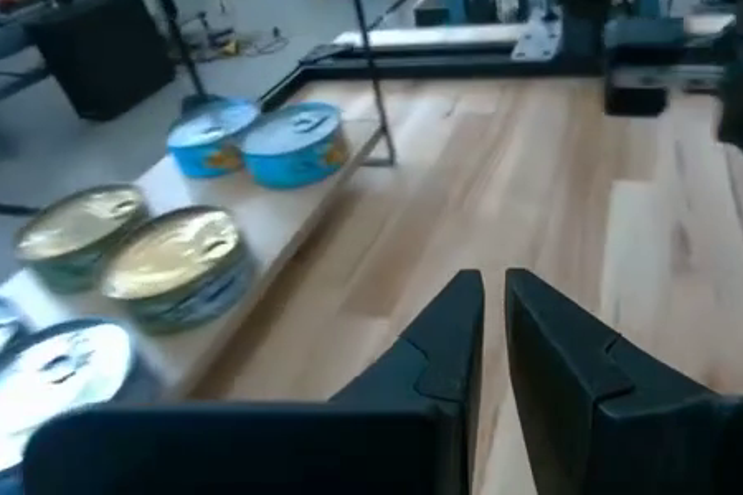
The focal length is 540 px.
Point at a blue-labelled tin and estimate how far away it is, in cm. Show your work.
Pixel: (298, 150)
Edge pixels: (245, 157), (343, 135)
Span in pixels = √((343 − 245)² + (157 − 135)²) = 100 px
Actual span ≈ 7.8 cm
Depth = focal length × actual span / span in pixels = 540 × 7.8 / 100 = 42.1 cm
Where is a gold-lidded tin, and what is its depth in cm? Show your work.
Pixel: (66, 241)
Edge pixels: (39, 276), (130, 185)
Span in pixels = √((130 − 39)² + (276 − 185)²) = 129 px
Actual span ≈ 8.5 cm
Depth = focal length × actual span / span in pixels = 540 × 8.5 / 129 = 35.6 cm
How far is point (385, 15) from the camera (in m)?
3.438
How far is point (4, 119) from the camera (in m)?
3.469
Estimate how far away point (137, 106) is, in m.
3.301
